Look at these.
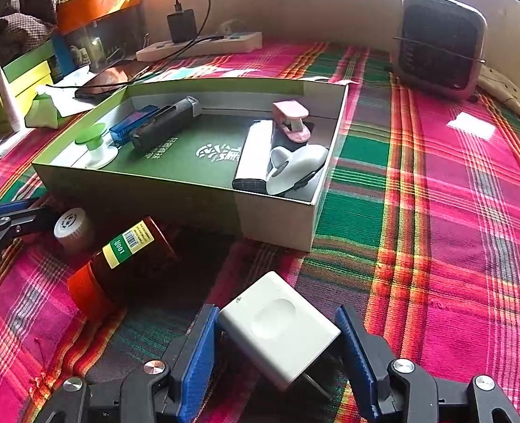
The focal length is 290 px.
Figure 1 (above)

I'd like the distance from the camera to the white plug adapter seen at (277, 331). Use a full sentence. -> From where the picture was taken, the white plug adapter seen at (277, 331) is about 4.0 inches away.
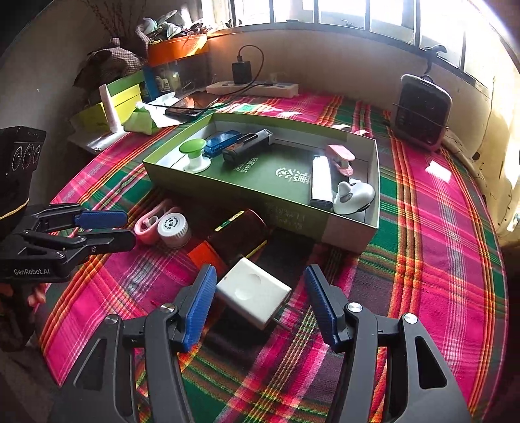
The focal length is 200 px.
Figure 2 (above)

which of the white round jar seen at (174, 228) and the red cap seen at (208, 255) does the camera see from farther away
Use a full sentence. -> Between the red cap seen at (208, 255) and the white round jar seen at (174, 228), the one that lies farther from the camera is the white round jar.
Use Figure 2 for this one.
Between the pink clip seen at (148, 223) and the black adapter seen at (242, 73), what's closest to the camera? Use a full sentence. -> In the comparison between the pink clip seen at (148, 223) and the black adapter seen at (242, 73), the closer to the camera is the pink clip.
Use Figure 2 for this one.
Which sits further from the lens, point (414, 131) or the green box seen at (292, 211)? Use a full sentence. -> Looking at the green box seen at (292, 211) and point (414, 131), the one further back is point (414, 131).
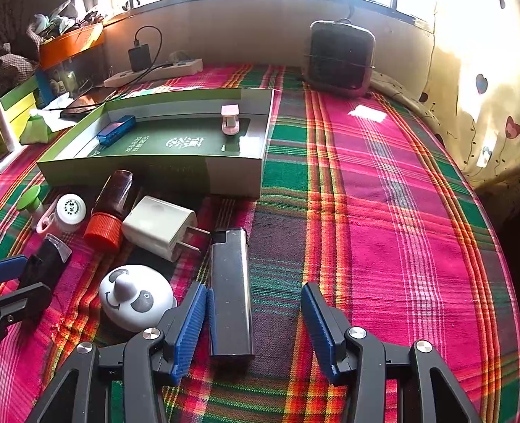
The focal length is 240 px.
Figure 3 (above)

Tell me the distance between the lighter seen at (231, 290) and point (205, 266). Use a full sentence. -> A straight line from the lighter seen at (231, 290) to point (205, 266) would be 1.2 inches long.
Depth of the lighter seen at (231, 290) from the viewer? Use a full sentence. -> Relative to the camera, the lighter seen at (231, 290) sits at a depth of 4.5 inches.
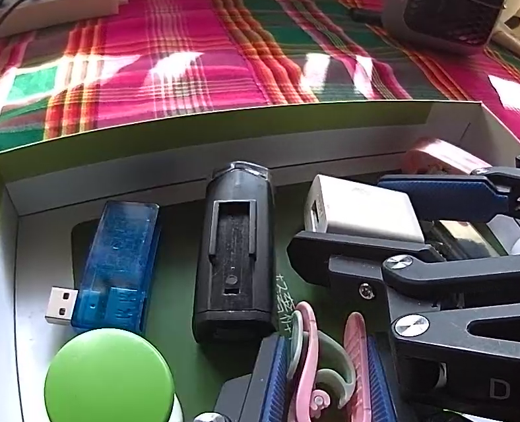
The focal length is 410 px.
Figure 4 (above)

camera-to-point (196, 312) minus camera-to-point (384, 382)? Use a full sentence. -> In this image, point (196, 312) is behind point (384, 382) by roughly 1.3 inches.
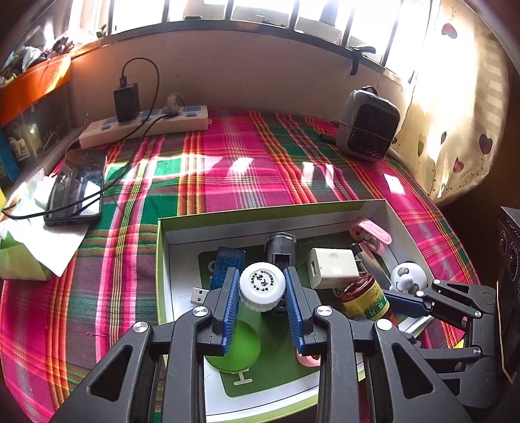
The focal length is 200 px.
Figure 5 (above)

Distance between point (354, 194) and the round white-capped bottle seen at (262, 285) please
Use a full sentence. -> The distance from point (354, 194) to the round white-capped bottle seen at (262, 285) is 8.8 inches.
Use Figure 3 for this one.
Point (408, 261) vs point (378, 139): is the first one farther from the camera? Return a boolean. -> False
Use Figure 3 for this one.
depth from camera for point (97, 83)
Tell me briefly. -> Point (97, 83) sits 21.0 inches from the camera.
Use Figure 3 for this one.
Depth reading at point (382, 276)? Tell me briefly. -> The camera is separated from point (382, 276) by 5.2 inches.
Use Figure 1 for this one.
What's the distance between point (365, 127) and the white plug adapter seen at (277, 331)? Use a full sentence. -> From point (365, 127) to the white plug adapter seen at (277, 331) it is 8.0 inches.
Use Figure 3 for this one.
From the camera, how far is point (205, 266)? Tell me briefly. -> The depth at point (205, 266) is 5.4 inches.
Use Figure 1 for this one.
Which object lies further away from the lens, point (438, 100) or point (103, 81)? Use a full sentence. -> Between point (438, 100) and point (103, 81), the more distant from the lens is point (103, 81).
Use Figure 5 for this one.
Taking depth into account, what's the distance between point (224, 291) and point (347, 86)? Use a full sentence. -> The real-world distance between point (224, 291) and point (347, 86) is approximately 21.7 inches.
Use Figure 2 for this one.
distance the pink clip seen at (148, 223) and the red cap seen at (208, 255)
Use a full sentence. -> From the pink clip seen at (148, 223) to the red cap seen at (208, 255) it is 3.1 inches.
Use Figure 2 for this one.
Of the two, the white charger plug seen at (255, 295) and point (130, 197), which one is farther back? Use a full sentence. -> Between the white charger plug seen at (255, 295) and point (130, 197), the object deeper in the scene is point (130, 197).
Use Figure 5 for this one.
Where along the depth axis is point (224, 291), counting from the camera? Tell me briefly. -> Point (224, 291) has a depth from the camera of 3.8 inches.
